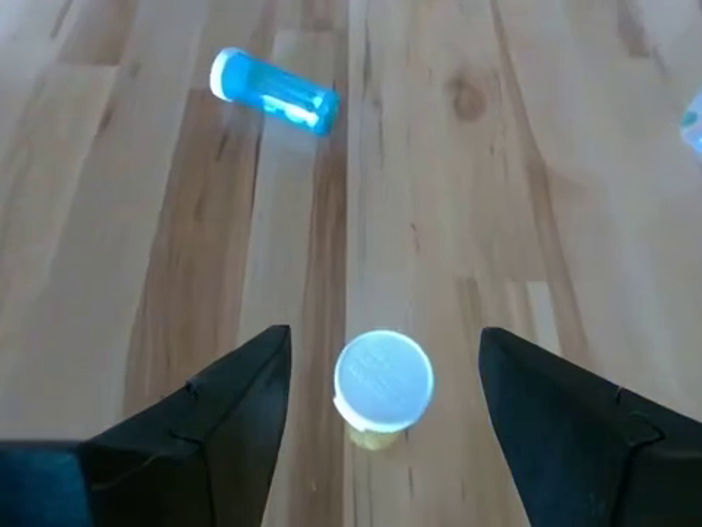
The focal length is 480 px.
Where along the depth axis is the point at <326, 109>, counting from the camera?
about 23.7 cm

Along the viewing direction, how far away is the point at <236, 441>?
about 6.7 cm

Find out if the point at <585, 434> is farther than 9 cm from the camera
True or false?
false

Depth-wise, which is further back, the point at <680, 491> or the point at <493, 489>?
the point at <493, 489>

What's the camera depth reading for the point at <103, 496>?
about 3.6 cm

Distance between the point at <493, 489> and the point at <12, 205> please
about 24.5 cm

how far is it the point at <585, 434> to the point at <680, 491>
about 1.7 cm

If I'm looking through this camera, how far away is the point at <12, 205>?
about 22.4 cm

